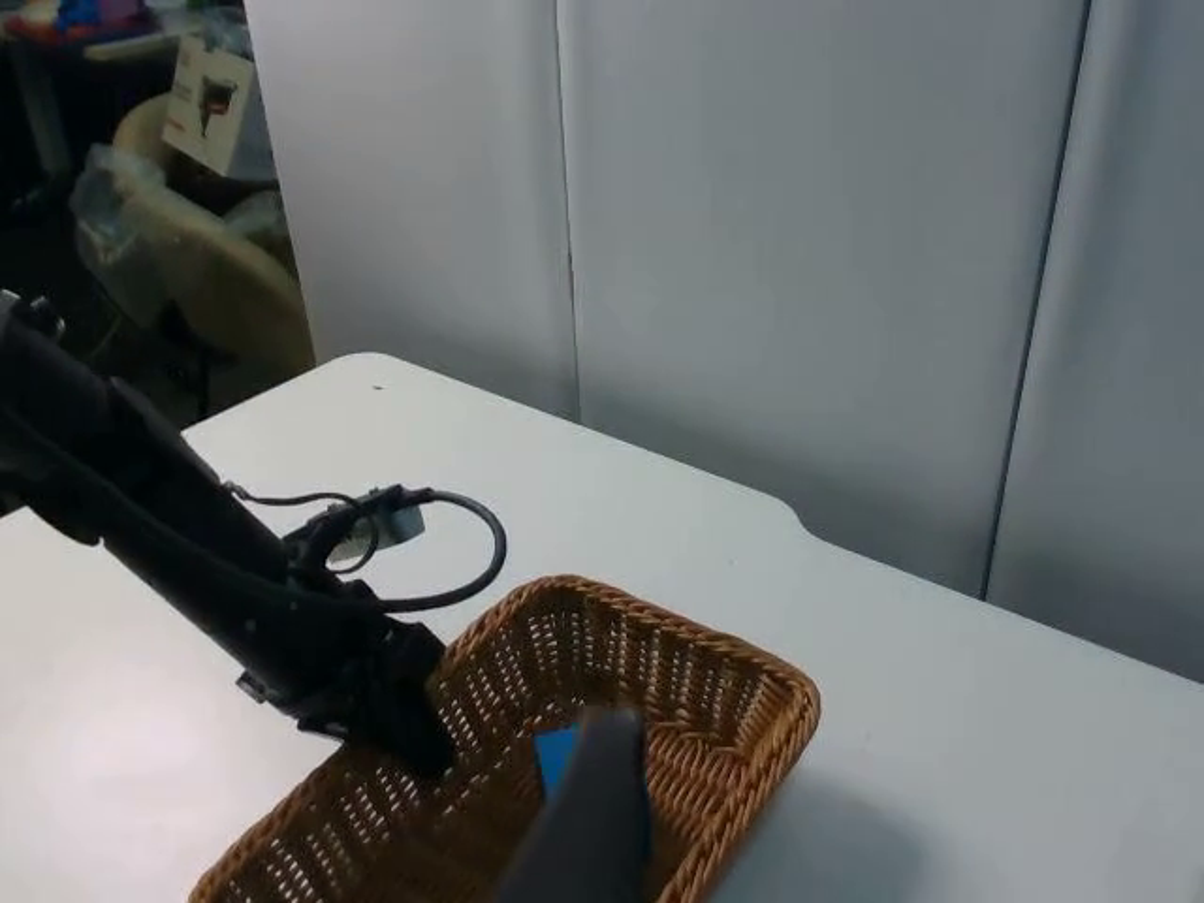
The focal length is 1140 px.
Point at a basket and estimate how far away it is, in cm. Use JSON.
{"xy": [753, 680], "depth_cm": 64.9}
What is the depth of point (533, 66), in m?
0.933
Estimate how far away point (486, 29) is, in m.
0.945
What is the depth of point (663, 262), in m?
0.943
